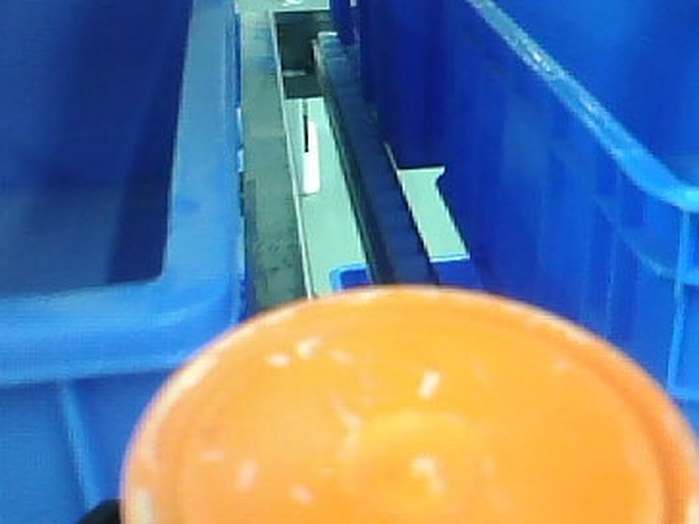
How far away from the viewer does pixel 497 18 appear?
0.503m

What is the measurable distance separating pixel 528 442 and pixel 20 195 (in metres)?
0.629

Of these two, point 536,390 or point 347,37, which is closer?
point 536,390

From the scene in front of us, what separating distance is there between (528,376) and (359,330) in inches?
0.69

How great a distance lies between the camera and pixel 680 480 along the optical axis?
0.081m

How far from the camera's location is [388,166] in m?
0.721

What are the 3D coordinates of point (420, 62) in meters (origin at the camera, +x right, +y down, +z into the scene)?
(0.051, -0.143, 0.684)

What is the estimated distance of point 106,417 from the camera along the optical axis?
243 millimetres

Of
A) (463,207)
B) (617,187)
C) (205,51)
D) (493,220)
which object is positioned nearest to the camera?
(617,187)

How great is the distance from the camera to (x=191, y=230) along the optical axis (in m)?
0.263

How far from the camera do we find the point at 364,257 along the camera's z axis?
2.112 ft

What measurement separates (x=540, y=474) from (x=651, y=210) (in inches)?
9.82

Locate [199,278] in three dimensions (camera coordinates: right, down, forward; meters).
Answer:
(-0.038, 0.004, 0.242)

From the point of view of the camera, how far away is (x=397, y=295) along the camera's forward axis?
99 millimetres

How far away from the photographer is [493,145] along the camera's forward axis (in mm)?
523

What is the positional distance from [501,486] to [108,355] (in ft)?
0.541

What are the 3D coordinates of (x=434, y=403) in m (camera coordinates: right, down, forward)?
(0.008, 0.013, 0.088)

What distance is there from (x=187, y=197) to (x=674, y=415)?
0.693 feet

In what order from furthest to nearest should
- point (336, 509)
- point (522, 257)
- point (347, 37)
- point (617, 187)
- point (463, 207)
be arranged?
point (347, 37), point (463, 207), point (522, 257), point (617, 187), point (336, 509)

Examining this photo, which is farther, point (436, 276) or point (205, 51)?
point (436, 276)

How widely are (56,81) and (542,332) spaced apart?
599mm

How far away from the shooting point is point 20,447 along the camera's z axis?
0.245 m

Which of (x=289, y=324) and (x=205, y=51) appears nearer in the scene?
(x=289, y=324)
